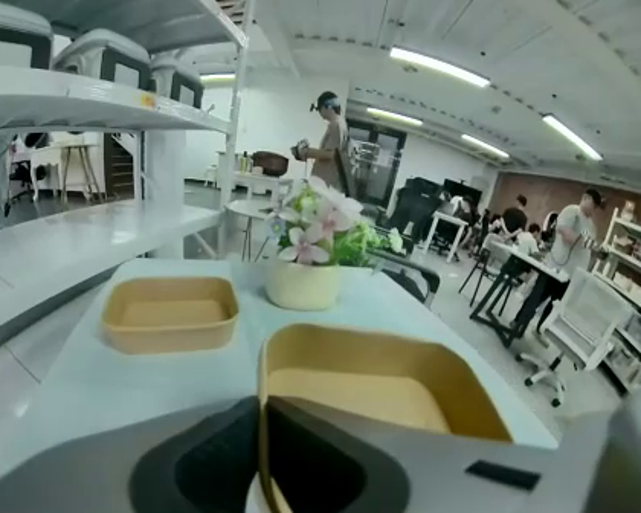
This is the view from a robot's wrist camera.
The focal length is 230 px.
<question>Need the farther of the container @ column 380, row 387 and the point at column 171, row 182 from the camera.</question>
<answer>the point at column 171, row 182</answer>
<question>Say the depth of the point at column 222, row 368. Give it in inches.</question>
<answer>~8.5 inches</answer>
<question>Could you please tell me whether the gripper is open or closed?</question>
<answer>The gripper looks closed, or nearly so, with its dark fingertips meeting at the rim of a tan tray.</answer>
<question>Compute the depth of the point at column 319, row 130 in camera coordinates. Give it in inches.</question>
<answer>~164.7 inches</answer>
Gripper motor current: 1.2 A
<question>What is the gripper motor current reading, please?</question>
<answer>1.2 A</answer>
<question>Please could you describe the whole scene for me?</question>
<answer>Two tan trays and a flower arrangement in a pale pot sit on a light-coloured table, with dark gripper fingertips in the foreground. A white shelving unit holding grey and black boxes stands on the left. Behind the table, several people are standing or sitting among desks and chairs in a bright, white-ceilinged room.</answer>
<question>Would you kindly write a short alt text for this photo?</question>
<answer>A robot gripper's view of two tan trays and a potted flower arrangement on a pale table in a busy workspace.</answer>
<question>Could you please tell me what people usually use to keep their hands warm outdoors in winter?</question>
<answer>Gloves or mittens</answer>
